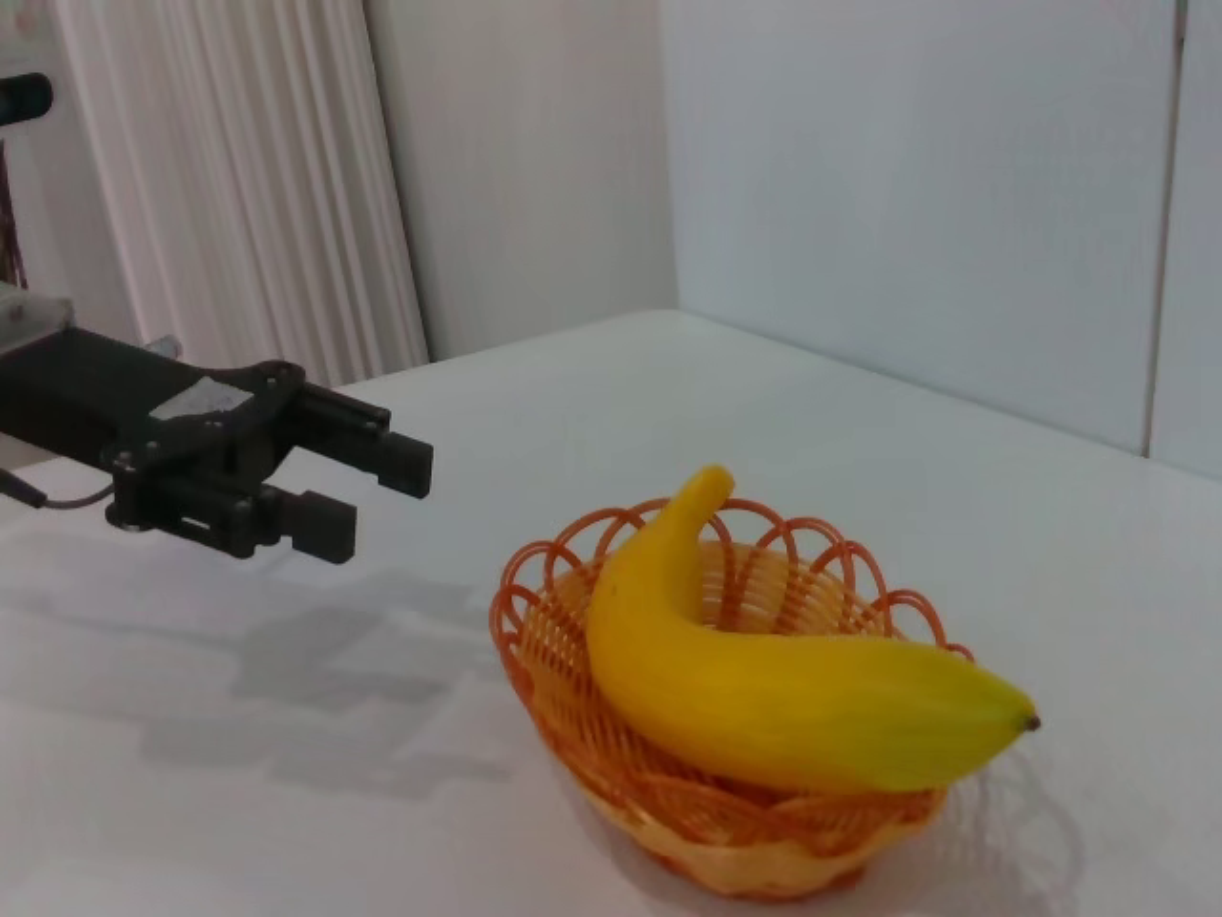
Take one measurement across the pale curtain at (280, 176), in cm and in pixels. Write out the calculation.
Physical span ~ 37.0 cm
Endpoints: (107, 209), (389, 156)
Span in the image = sqrt((389 - 107)**2 + (209 - 156)**2) = 287 px
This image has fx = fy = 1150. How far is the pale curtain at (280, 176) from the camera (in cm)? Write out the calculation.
Distance from the camera = focal length * physical span / span in the image = 1150 * 37.0 / 287 = 148.3 cm
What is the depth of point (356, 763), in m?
0.369
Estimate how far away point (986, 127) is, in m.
0.549
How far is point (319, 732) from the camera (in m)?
0.387
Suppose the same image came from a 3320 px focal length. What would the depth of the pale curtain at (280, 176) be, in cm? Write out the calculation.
Distance from the camera = focal length * physical span / span in the image = 3320 * 37.0 / 287 = 428.0 cm
